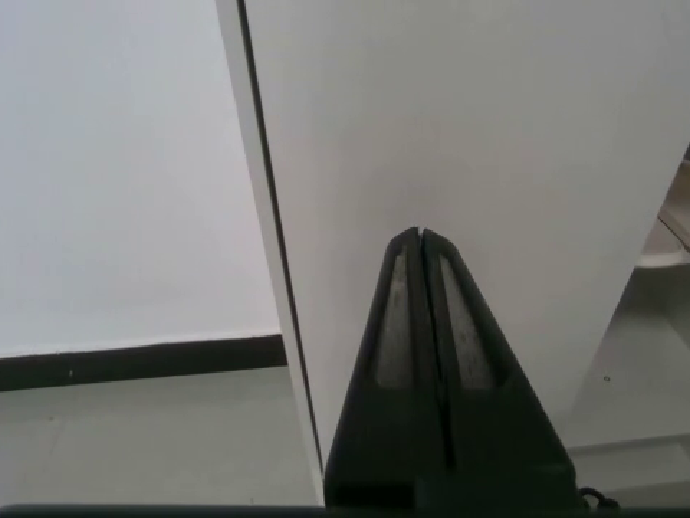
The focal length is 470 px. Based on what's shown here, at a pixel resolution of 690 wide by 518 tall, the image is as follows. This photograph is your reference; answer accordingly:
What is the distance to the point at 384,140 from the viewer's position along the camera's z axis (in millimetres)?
208

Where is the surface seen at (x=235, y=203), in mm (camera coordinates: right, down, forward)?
(-122, -62, 540)

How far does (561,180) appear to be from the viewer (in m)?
0.23

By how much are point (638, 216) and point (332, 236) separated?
0.17 metres

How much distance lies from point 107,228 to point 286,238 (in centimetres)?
40.1

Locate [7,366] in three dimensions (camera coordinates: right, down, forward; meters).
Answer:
(-0.458, 0.146, 0.677)

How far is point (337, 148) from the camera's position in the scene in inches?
8.12

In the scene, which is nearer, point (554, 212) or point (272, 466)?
point (554, 212)

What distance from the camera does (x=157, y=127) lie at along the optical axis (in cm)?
48.3

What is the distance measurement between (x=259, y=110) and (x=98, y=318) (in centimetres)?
54.9

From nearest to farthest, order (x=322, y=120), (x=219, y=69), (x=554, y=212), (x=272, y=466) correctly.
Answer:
(x=322, y=120) < (x=554, y=212) < (x=219, y=69) < (x=272, y=466)

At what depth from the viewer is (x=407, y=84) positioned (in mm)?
196

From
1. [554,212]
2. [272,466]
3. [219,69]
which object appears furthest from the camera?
[272,466]

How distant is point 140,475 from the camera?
1.975 feet

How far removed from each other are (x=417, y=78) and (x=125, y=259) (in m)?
0.49

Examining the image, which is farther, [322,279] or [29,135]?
[29,135]

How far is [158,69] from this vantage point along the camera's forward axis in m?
0.45

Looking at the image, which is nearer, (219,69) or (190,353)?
(219,69)

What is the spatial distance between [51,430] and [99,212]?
1.077ft

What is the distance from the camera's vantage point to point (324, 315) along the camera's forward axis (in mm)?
275

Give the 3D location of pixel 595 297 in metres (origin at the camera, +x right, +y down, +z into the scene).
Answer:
(0.163, 0.025, 0.294)

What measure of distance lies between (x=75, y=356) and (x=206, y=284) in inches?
8.94

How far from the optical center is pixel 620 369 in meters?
0.52
